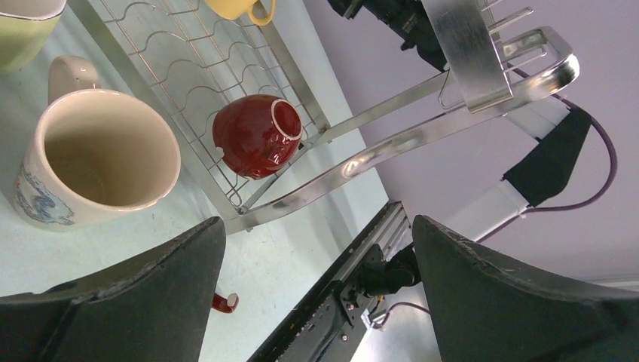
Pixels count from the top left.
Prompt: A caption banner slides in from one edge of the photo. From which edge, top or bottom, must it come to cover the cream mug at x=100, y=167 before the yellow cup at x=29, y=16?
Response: Bottom

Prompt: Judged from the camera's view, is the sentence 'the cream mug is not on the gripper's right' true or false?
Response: True

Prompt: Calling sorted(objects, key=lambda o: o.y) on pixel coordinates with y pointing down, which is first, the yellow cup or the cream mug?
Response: The yellow cup

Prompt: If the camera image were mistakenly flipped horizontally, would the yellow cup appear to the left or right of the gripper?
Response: Right

